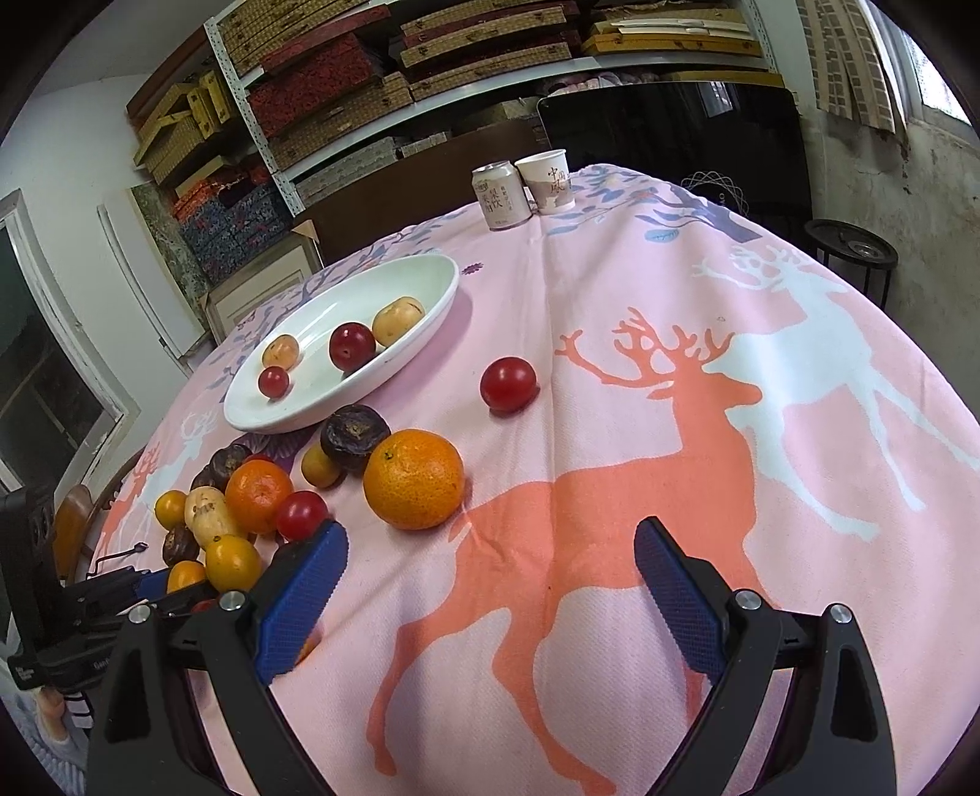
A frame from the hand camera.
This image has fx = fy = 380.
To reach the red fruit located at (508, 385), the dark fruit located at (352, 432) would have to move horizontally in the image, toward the right.
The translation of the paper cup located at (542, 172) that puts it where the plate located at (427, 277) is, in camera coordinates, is 0.130 m left, 0.180 m down and 0.061 m back.
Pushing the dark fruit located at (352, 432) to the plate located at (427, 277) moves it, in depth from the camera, farther
